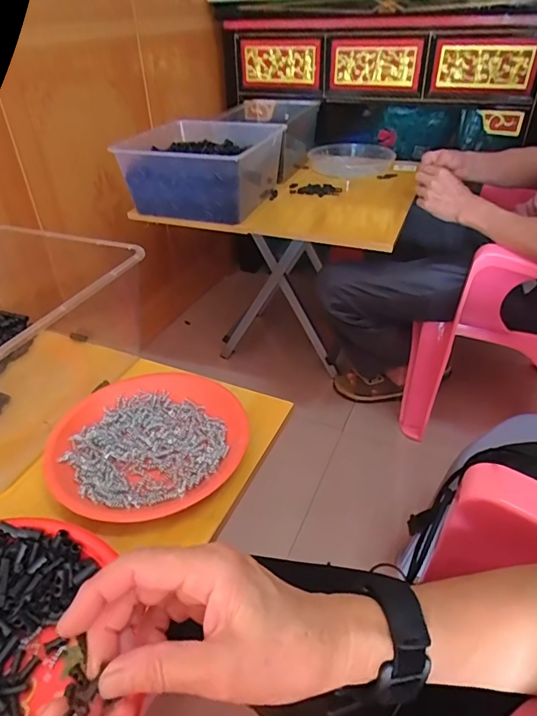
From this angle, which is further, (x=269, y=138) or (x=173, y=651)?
(x=269, y=138)

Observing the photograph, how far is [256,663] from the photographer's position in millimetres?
218

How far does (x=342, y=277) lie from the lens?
0.955 metres

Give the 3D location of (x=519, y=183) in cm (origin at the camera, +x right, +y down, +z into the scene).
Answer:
(67.1, -46.7, 125.5)

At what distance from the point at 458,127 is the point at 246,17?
0.751 metres

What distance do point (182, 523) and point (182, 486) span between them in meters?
0.036

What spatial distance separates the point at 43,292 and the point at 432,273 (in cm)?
85.3

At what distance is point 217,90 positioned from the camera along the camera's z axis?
1483 mm

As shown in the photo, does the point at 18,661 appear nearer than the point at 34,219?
Yes

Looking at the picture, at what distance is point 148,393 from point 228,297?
111.5 centimetres

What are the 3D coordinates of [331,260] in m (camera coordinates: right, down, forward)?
(0.151, -0.232, 1.119)

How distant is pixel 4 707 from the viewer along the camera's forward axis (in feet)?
0.978

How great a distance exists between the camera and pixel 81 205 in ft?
3.775

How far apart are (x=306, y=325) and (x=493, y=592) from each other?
40.93 inches

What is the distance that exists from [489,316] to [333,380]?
479 millimetres

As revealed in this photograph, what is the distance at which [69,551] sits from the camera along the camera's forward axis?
36.4cm

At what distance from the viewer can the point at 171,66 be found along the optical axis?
1442 mm

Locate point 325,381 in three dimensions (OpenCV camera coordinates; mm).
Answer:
(163, 69, 1351)

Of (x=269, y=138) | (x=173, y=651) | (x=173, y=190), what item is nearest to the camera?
(x=173, y=651)

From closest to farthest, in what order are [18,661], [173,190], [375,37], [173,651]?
[173,651] → [18,661] → [173,190] → [375,37]

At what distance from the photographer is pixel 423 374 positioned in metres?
1.160

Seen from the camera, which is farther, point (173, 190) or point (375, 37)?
point (375, 37)

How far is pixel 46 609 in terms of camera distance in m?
0.343
